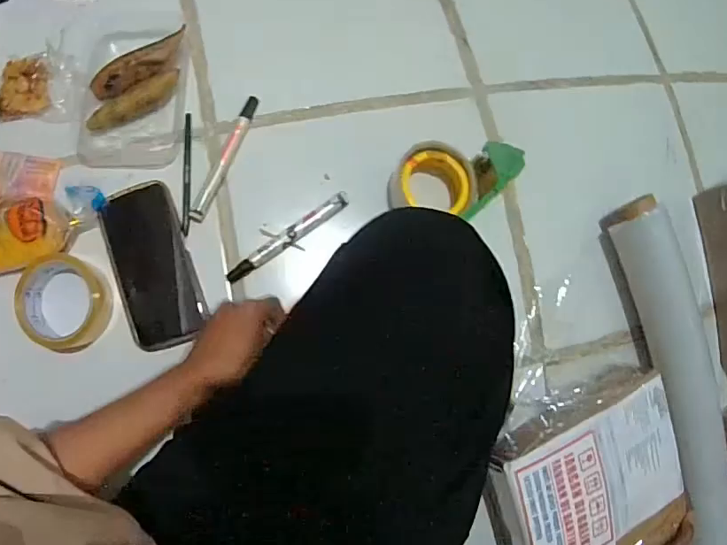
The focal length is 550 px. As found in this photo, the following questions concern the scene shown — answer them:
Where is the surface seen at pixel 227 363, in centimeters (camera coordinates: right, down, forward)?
(-10.5, 7.2, 41.6)

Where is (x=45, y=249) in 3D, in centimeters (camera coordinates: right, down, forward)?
(-31.6, -2.3, 48.3)

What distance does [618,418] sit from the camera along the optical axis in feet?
1.614

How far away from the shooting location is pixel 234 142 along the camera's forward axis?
0.551 meters

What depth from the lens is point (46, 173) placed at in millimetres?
518

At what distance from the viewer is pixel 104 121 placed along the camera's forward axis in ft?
1.714

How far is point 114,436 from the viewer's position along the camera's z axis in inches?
14.01

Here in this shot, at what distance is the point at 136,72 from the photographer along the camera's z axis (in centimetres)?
51.6

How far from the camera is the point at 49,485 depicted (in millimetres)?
276

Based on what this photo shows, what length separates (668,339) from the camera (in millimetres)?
548

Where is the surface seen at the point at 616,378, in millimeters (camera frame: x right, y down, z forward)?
(283, 111, 545)

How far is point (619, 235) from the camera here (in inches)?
22.65

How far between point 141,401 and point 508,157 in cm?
41.2
